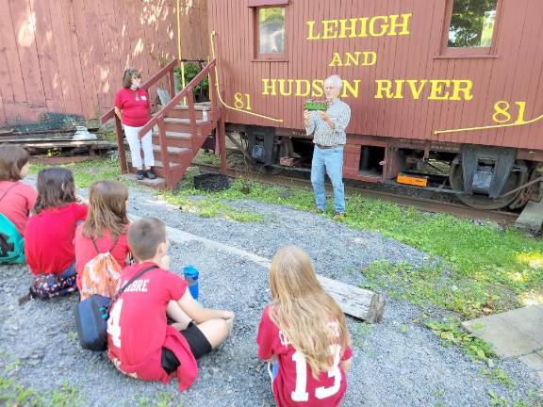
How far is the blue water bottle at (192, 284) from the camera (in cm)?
304.1
